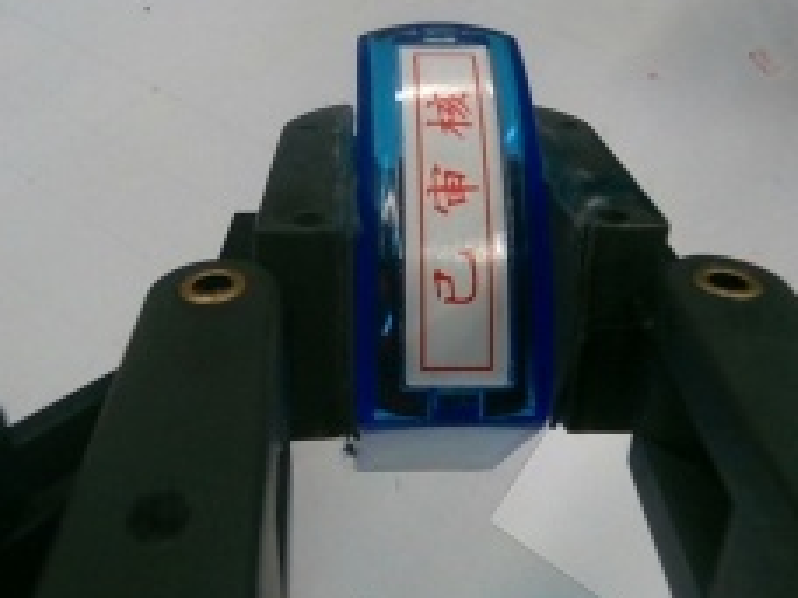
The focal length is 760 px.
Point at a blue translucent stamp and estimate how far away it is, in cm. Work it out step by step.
Pixel: (449, 190)
Edges: (453, 26), (453, 466)
Size in pixels = 466 − 26 = 440 px
Real size ≈ 5.9 cm
Depth = focal length × real size / size in pixels = 760 × 5.9 / 440 = 10.2 cm
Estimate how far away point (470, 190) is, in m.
0.093
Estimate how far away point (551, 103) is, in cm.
29.0
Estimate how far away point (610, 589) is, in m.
0.182
